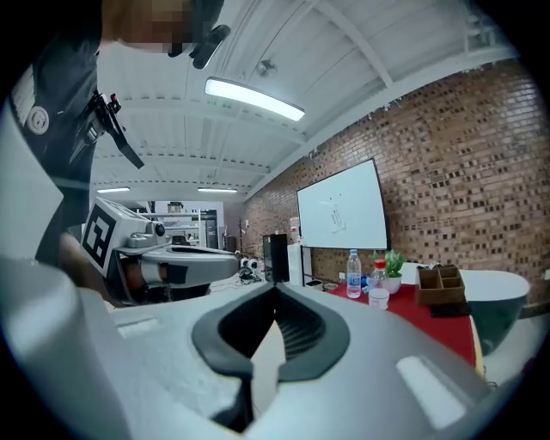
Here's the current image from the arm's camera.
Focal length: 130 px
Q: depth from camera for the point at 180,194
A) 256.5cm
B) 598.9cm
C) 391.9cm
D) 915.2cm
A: C
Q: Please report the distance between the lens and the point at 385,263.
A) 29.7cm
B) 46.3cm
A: A
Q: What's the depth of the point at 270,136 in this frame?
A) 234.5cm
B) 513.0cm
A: A
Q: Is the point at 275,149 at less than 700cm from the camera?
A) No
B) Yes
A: B
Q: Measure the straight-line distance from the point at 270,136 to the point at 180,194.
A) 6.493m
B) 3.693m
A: B
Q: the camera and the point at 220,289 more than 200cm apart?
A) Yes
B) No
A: A
